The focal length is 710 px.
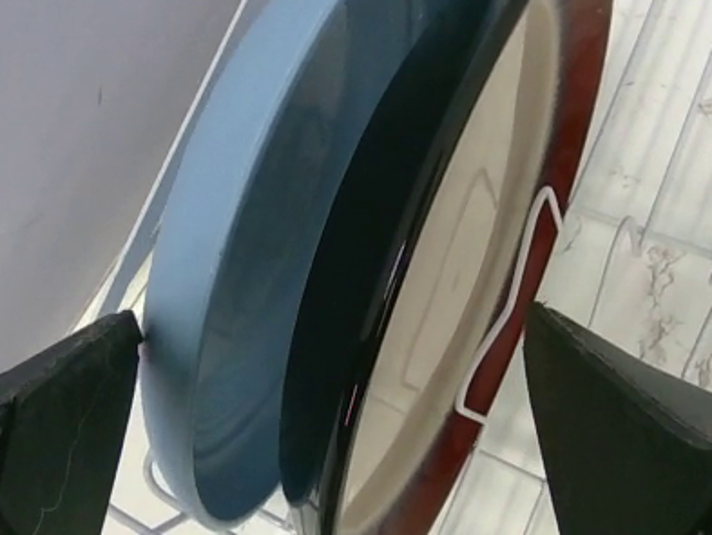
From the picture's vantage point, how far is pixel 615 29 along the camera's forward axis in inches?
13.17

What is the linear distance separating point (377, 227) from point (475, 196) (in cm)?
11.9

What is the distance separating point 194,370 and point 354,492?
0.10 metres

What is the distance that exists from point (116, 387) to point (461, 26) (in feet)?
0.32

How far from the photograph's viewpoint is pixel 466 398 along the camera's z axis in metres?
0.28

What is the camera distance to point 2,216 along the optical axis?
30.9 centimetres

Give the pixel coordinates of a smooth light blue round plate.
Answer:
[274, 165]

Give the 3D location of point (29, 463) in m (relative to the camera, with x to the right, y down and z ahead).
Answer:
(-0.045, 0.027, 0.097)

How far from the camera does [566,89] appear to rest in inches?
9.91

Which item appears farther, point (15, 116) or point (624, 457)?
point (15, 116)

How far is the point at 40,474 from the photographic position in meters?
0.10

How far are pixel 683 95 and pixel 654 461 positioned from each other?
0.28 m

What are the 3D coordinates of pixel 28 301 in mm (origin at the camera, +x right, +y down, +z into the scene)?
(-165, 17, 353)

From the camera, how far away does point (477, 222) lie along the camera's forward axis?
25.1 cm

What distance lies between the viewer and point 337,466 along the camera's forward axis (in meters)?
0.13

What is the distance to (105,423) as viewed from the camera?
12.9 cm

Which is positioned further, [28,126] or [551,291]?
[551,291]
